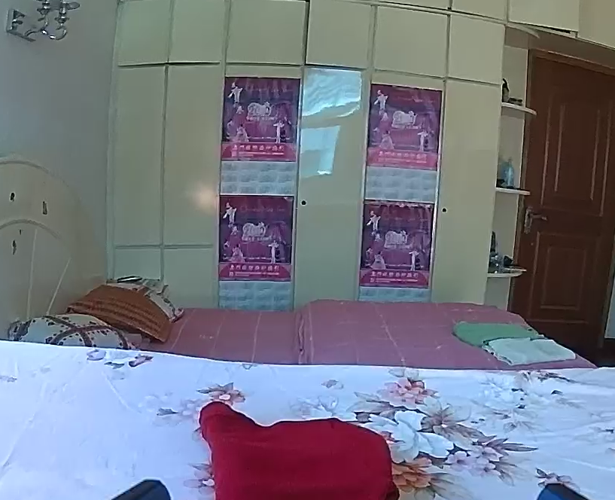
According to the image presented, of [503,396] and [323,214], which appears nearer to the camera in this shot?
[503,396]

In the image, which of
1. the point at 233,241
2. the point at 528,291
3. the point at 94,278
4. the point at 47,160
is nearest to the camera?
the point at 47,160

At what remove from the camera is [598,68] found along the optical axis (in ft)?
10.879

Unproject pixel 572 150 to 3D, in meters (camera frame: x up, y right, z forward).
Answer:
(0.717, 1.727, 3.400)

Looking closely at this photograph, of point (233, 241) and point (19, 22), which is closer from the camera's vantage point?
point (19, 22)

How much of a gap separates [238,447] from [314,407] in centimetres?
22.4

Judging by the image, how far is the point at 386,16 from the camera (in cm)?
278.4

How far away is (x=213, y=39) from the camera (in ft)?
9.037

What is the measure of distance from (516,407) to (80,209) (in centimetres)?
202.4

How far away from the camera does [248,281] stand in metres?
2.961

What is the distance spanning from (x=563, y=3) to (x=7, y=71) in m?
2.788

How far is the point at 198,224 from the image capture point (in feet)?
9.558

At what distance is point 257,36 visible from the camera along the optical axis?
276.7 cm

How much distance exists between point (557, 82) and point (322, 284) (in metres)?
2.053

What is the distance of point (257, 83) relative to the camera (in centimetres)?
281.5

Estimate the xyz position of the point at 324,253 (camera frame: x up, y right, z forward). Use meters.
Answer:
(-0.017, 0.087, 2.963)

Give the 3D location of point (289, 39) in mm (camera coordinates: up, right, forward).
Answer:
(1103, -110, 2782)

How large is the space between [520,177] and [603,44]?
1.034 m

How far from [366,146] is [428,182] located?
1.265 ft

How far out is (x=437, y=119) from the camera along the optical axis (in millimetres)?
2893

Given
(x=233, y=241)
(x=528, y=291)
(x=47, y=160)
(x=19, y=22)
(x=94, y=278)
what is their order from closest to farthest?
1. (x=19, y=22)
2. (x=47, y=160)
3. (x=94, y=278)
4. (x=233, y=241)
5. (x=528, y=291)

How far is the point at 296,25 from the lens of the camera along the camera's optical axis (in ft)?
9.093

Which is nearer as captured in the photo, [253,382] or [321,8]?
[253,382]
